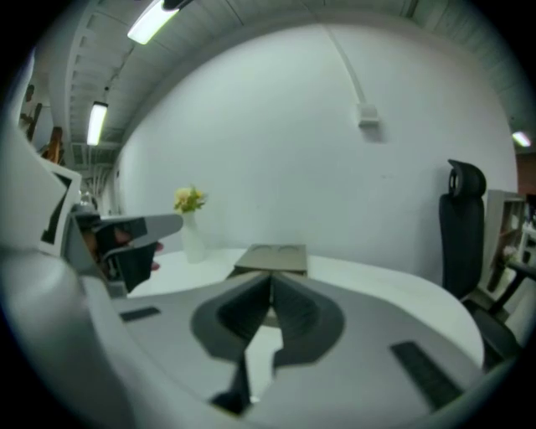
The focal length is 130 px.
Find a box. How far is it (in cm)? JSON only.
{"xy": [272, 258], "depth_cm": 43.9}
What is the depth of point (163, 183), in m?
0.863
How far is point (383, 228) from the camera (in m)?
0.427
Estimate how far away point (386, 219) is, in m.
0.418
